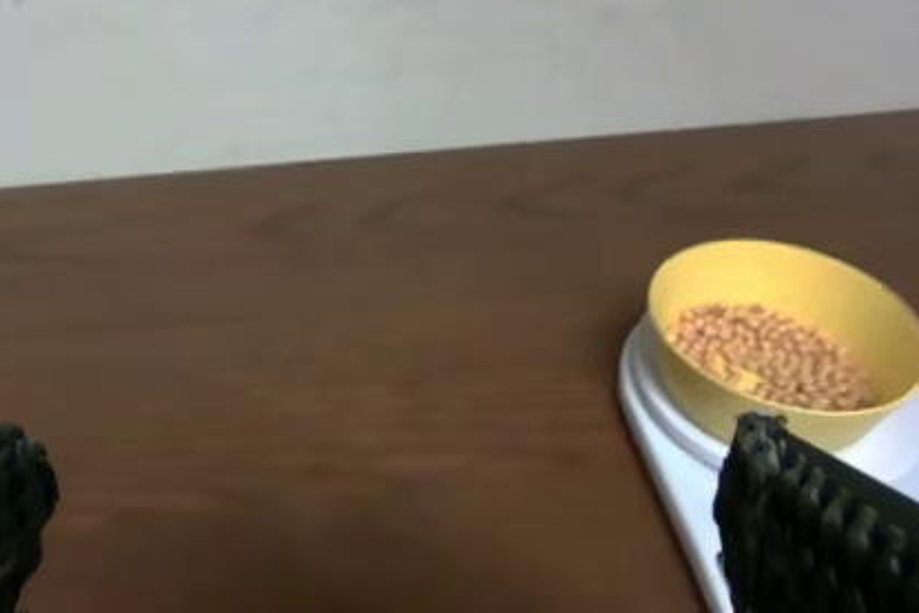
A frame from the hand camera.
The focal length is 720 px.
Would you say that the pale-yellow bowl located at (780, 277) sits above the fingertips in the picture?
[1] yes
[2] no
[1] yes
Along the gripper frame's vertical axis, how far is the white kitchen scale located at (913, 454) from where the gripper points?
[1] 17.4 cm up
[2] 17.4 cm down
[2] 17.4 cm down
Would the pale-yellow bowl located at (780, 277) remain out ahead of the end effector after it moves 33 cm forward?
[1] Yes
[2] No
[2] No
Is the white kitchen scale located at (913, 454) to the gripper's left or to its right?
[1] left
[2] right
[2] right
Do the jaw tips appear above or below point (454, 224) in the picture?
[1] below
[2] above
[1] below
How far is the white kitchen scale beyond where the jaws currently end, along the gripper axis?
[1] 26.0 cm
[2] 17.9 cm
[2] 17.9 cm
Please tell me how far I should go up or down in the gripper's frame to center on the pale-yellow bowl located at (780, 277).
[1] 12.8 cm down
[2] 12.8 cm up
[1] 12.8 cm down
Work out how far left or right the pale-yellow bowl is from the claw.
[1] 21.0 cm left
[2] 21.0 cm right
[2] 21.0 cm right
